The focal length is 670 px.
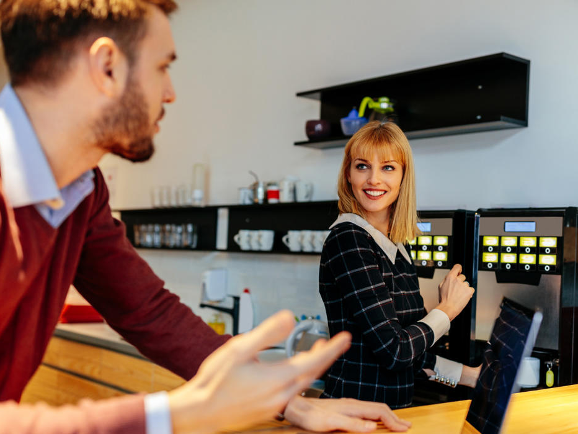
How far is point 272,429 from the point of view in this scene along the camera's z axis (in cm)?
111

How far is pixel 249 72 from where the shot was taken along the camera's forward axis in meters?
4.17

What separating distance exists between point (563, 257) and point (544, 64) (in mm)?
986

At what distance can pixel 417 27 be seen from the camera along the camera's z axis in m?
3.19

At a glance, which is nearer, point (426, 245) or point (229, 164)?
point (426, 245)

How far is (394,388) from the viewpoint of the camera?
1.73 meters

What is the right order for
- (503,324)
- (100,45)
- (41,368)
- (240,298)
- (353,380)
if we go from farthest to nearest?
(41,368)
(240,298)
(353,380)
(503,324)
(100,45)

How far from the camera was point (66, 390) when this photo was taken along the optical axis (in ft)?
14.2

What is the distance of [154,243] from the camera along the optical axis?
4.62m

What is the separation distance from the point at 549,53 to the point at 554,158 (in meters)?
0.43

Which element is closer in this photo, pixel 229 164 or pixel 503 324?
pixel 503 324

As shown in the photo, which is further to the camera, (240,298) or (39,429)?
(240,298)

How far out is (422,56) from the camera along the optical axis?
3156mm

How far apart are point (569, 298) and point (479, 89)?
1.15 meters

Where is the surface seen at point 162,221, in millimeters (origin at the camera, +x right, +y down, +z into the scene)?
(-887, 31, 4765)

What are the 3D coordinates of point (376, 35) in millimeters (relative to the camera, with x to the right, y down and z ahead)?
(447, -923, 3389)

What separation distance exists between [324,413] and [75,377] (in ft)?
11.6

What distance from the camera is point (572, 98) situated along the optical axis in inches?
102

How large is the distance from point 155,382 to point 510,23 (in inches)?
98.4

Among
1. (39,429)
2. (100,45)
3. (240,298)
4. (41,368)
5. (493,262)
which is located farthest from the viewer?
(41,368)

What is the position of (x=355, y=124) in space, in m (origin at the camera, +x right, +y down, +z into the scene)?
(0.31, -0.44, 3.16)

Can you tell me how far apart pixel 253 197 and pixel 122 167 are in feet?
5.97

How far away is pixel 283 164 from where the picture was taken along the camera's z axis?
12.8 feet
